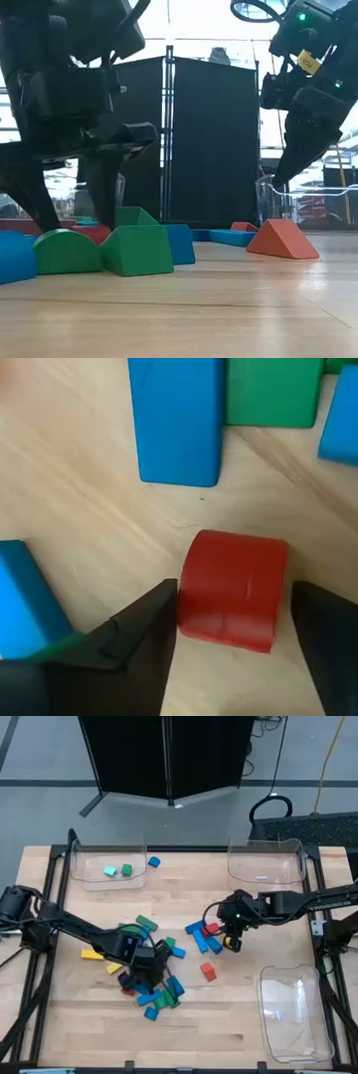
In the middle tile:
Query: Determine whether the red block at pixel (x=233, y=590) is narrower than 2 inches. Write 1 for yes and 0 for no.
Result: 1
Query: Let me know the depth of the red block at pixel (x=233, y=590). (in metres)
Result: 0.093
